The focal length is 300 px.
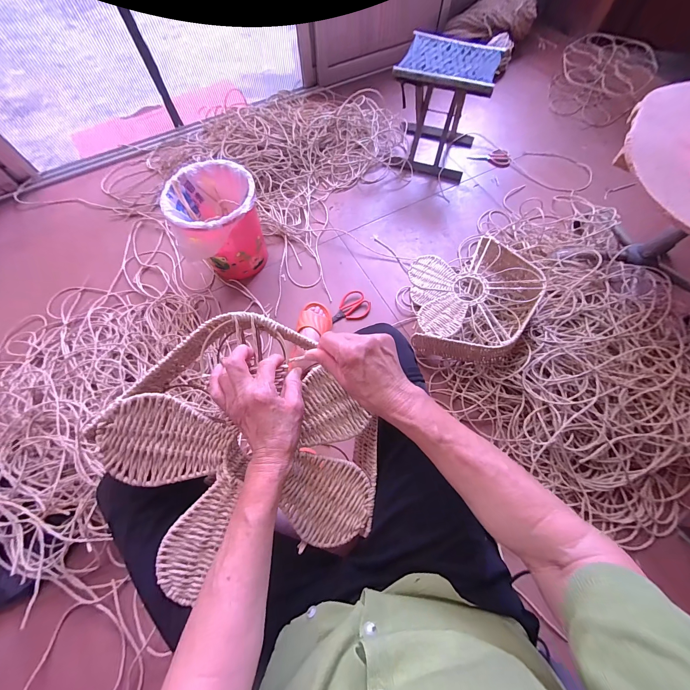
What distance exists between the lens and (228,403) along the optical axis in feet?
1.170

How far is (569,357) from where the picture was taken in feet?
2.447

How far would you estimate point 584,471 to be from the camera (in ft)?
2.365

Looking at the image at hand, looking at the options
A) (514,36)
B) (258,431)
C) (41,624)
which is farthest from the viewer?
(514,36)

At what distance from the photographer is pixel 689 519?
684 mm

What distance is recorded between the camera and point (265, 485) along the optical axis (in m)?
0.318

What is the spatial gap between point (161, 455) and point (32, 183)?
56.09 inches

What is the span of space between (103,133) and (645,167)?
74.48 inches

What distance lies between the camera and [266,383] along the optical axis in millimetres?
345

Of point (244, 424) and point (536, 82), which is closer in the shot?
point (244, 424)

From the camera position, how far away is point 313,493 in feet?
1.319

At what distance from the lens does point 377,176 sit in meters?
1.135

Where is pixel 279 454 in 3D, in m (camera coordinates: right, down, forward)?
(-0.073, 0.122, 0.333)

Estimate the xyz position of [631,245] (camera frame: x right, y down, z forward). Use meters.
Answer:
(0.811, -0.281, 0.844)

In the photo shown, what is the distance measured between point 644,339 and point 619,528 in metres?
0.444

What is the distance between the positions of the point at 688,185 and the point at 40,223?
184.8 centimetres

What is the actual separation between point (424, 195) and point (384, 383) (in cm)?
104.0

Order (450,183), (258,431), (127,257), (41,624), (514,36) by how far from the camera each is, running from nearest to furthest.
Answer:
(258,431) < (41,624) < (127,257) < (450,183) < (514,36)

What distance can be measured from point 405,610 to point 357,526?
0.350 feet

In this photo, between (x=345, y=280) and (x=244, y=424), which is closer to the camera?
(x=244, y=424)

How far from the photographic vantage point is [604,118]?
3.863 feet

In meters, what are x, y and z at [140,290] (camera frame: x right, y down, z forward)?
(-0.659, -0.176, 0.964)
